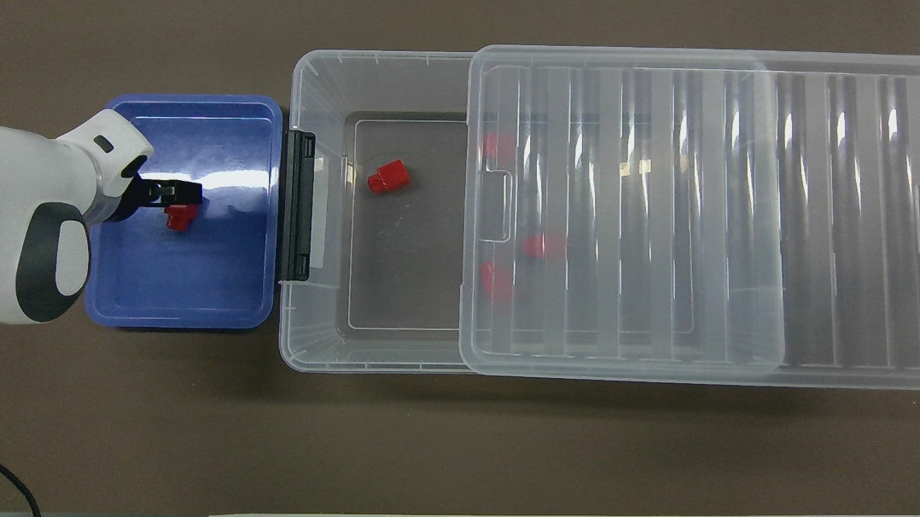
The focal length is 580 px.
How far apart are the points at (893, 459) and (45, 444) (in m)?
1.182
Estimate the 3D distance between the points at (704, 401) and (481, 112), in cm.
52.0
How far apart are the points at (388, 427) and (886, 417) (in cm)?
69.8
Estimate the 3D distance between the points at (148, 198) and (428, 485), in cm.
52.7
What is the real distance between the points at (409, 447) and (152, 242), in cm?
47.4
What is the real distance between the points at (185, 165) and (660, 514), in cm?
84.1
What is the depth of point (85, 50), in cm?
88.6
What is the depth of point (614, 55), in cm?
69.8
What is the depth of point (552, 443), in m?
0.819
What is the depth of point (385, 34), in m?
0.891
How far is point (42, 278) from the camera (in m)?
0.512
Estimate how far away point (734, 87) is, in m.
0.693
